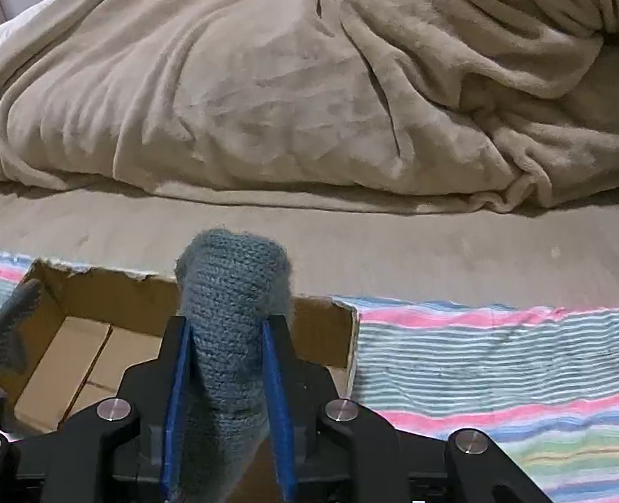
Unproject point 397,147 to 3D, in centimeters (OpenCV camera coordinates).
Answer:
(8.4, -9.5, 38.8)

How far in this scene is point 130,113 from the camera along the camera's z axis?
42.1 cm

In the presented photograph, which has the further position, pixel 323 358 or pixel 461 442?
pixel 323 358

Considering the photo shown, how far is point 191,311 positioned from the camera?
12.1 cm

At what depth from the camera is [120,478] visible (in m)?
0.063

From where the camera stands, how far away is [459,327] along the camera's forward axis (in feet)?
0.963

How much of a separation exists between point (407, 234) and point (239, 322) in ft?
1.030

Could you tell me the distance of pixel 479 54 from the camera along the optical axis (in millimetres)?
334

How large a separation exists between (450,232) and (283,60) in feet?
0.760

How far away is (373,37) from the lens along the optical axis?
369 mm

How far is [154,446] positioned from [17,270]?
16.07 inches

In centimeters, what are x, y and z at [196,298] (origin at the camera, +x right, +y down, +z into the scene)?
(-3.3, 1.4, 12.3)

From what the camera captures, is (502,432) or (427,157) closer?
(502,432)

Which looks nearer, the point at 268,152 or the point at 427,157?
the point at 427,157

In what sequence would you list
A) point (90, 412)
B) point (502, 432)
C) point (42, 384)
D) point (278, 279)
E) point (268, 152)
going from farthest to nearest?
1. point (268, 152)
2. point (42, 384)
3. point (502, 432)
4. point (278, 279)
5. point (90, 412)

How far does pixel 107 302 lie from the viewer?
299 mm

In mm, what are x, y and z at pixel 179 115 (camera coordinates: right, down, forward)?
(-134, -143, 419)

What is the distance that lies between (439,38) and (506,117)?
100mm

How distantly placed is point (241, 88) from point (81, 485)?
0.398 metres

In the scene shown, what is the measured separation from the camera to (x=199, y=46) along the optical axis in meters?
0.412

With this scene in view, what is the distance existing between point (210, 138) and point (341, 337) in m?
0.266

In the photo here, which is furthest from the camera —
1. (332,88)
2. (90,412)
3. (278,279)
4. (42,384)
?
(332,88)

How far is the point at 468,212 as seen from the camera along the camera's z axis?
41.8 cm
